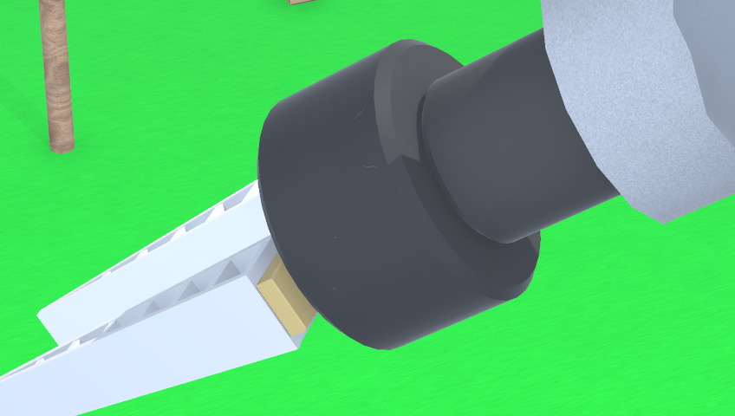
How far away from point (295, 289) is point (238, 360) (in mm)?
30

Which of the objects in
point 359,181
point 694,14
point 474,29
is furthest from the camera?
point 474,29

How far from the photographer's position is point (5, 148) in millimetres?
2391

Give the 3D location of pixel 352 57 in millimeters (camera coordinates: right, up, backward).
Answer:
(-18, 183, -2582)

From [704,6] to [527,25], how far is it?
214.0 centimetres

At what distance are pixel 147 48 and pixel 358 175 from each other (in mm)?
2031

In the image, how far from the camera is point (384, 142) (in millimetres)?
584

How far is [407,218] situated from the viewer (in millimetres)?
582

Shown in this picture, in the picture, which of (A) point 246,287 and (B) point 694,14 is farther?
(A) point 246,287

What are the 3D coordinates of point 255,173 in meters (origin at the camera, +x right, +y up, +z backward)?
(-0.124, 0.038, -2.354)

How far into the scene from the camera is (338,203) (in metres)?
0.591

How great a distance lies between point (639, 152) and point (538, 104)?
0.114 ft

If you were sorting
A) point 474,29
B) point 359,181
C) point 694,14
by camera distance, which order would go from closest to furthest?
point 694,14
point 359,181
point 474,29

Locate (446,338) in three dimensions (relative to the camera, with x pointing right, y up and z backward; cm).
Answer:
(7.8, -12.9, -210.1)

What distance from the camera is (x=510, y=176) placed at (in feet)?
1.916

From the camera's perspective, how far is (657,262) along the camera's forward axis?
2.219 metres

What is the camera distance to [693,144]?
1.808 ft

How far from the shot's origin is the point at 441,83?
23.76 inches

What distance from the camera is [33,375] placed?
0.660 metres

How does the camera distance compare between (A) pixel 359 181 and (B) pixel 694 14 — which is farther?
(A) pixel 359 181

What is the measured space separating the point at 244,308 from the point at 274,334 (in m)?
0.011

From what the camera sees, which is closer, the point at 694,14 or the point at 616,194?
the point at 694,14

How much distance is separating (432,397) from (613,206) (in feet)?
1.302
